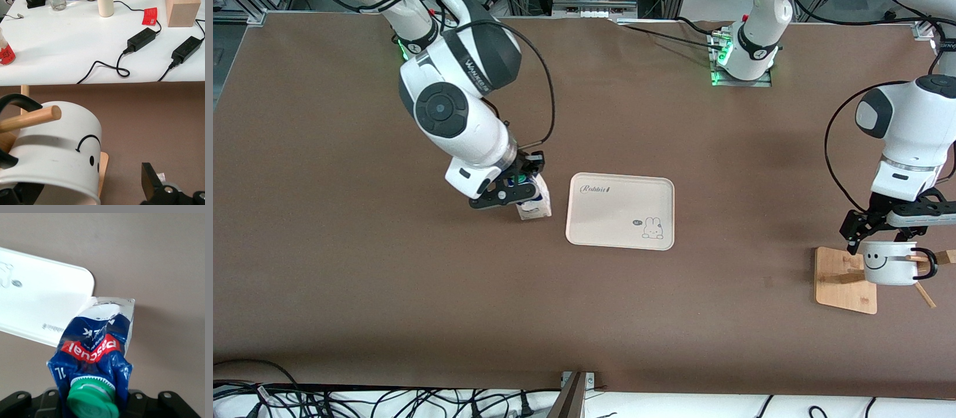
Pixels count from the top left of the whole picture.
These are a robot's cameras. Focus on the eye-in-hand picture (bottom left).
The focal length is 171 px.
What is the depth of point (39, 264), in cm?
42.0
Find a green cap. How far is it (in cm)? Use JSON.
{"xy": [93, 402], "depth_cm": 10.3}
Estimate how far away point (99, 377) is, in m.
0.109
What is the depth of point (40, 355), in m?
0.494
